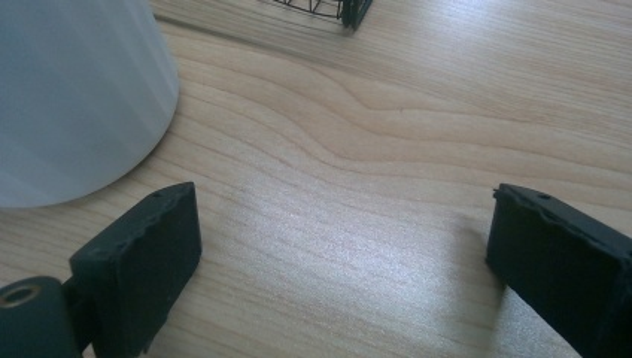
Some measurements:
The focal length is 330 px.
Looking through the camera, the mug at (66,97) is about 7.7 centimeters away.
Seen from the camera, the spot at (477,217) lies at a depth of 10.5 centimeters.
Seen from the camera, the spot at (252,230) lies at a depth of 10.3 centimeters.
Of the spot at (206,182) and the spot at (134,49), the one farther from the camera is the spot at (206,182).
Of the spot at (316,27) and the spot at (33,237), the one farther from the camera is the spot at (316,27).
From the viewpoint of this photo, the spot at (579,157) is 11.6 centimeters away.
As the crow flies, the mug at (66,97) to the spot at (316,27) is 10.5 centimeters.
